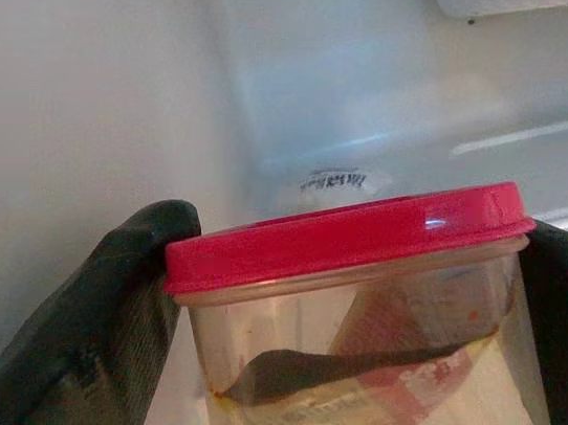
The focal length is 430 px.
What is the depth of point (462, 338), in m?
0.071
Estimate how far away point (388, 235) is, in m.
0.062
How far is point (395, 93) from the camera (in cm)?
31.4
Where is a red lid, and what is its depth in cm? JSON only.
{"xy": [350, 237], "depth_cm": 6.2}
